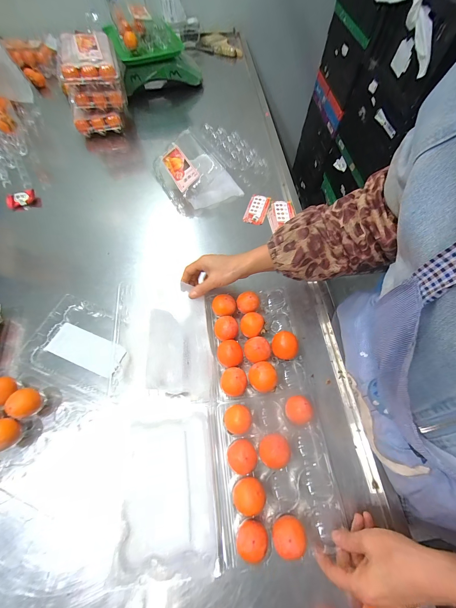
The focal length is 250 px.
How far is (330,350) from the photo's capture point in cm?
46.0

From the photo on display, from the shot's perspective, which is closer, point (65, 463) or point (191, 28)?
point (65, 463)

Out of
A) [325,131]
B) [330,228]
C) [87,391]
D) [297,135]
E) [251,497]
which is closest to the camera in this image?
[251,497]

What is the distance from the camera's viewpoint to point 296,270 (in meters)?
0.399

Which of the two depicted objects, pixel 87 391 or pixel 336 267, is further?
pixel 87 391

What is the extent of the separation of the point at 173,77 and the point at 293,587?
1.225 metres

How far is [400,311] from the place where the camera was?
215mm

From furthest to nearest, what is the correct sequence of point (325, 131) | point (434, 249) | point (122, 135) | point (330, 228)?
point (325, 131) > point (122, 135) > point (330, 228) > point (434, 249)

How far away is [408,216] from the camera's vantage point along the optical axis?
0.202 meters

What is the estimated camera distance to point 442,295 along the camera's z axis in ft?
0.579

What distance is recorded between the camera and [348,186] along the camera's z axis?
44.83 inches

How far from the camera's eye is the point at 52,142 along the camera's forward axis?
78.9 centimetres

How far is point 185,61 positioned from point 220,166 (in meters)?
0.502

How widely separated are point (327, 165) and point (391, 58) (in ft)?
1.547

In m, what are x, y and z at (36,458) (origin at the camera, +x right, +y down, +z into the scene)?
(-0.288, 0.232, 0.377)

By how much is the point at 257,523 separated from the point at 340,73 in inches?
59.57

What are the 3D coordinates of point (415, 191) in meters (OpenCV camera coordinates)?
(0.148, -0.089, 0.199)

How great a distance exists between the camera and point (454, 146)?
0.587 feet

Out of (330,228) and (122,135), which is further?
(122,135)

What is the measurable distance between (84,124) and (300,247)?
0.729m

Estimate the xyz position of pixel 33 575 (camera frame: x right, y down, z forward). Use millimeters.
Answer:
(-249, 348, 322)

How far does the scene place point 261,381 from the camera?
0.383 meters

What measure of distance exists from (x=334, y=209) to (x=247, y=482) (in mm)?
401
